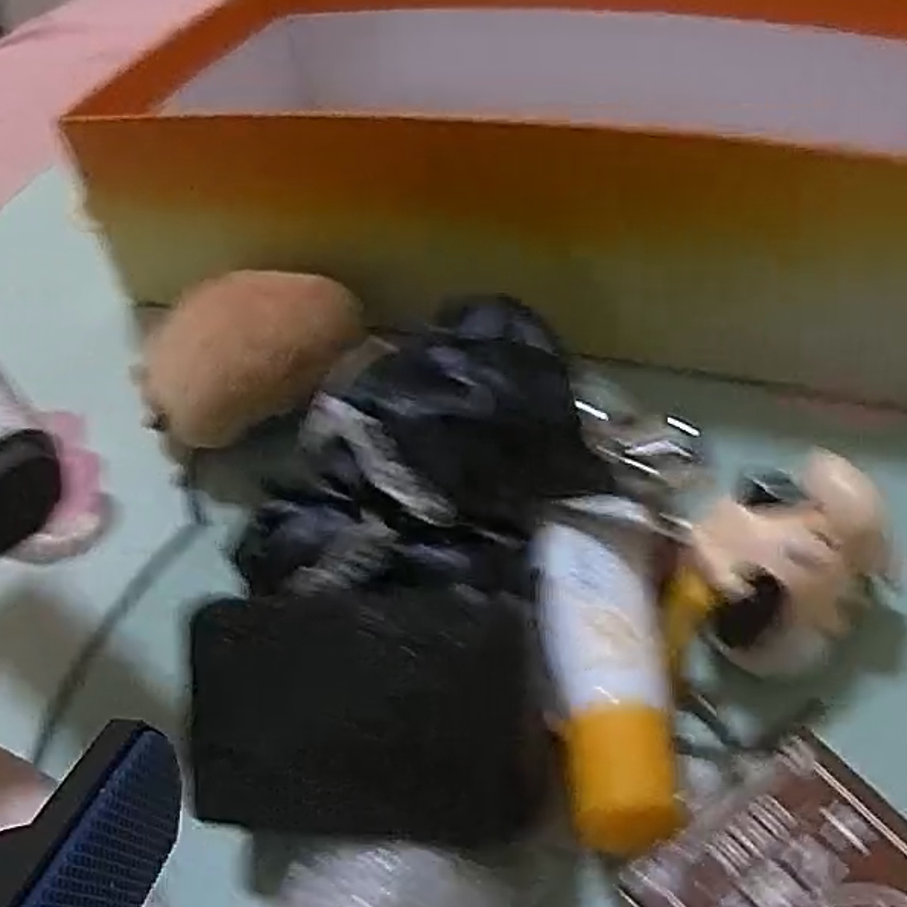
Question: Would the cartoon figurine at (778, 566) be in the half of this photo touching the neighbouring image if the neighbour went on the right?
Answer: Yes

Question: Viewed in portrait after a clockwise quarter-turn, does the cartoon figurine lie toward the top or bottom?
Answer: Bottom

